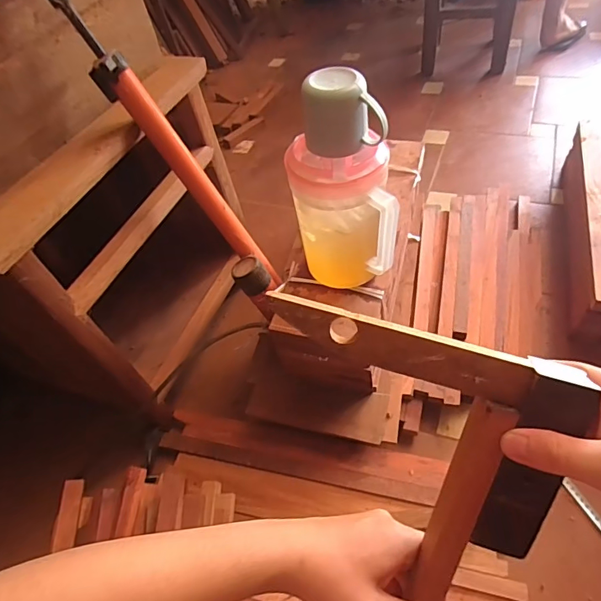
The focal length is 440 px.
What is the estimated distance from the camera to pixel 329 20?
2112 millimetres

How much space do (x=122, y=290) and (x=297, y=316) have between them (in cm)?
70.9

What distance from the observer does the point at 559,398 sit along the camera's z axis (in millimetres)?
257

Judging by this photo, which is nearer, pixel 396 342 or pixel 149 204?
pixel 396 342

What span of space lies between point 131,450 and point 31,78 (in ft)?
1.908

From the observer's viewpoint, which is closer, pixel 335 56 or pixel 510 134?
pixel 510 134

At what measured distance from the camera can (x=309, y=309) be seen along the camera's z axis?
11.12 inches

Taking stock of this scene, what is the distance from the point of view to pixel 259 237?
1140 millimetres

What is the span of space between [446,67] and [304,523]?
6.154ft

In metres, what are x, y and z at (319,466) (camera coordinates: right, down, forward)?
(0.034, 0.289, 0.773)

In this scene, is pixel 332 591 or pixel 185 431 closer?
pixel 332 591

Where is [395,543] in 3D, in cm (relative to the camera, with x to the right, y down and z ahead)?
(6.9, 17.5, 31.6)

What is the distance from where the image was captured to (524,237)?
3.304 feet

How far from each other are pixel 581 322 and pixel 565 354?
72 mm

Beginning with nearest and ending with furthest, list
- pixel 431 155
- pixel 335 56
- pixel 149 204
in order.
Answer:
pixel 149 204
pixel 431 155
pixel 335 56

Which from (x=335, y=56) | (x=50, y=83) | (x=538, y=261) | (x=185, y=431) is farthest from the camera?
(x=335, y=56)

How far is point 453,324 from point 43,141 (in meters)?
0.723

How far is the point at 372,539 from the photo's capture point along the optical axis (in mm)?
314

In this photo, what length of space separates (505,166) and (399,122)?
1.250 feet

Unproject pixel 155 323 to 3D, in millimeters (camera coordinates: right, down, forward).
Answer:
(-296, 46, 920)

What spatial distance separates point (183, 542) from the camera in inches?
11.72

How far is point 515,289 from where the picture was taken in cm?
90.3

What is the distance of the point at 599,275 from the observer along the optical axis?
2.512ft
